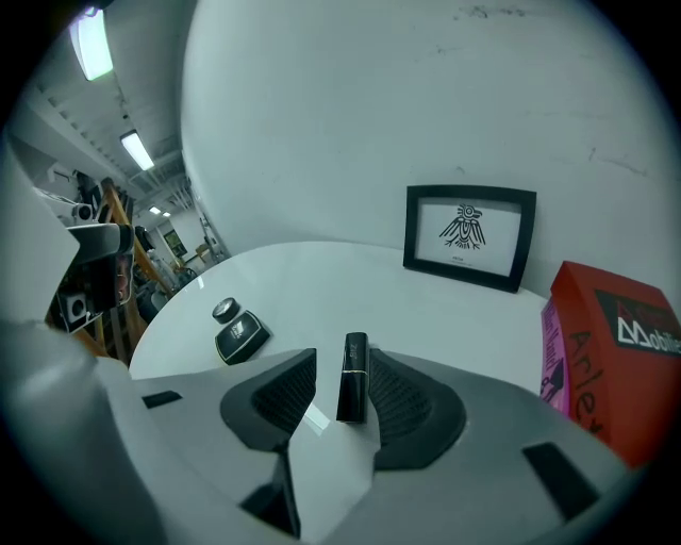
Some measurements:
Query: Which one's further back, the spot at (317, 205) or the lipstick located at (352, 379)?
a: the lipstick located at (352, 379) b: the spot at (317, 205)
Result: b
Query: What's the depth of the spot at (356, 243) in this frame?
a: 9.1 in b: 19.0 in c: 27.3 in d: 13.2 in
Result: d
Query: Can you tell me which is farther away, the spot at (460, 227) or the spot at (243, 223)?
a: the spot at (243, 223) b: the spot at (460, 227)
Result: a
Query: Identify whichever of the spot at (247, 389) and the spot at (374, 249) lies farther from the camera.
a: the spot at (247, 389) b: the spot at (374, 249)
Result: b
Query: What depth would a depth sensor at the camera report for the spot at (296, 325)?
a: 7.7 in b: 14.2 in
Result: a
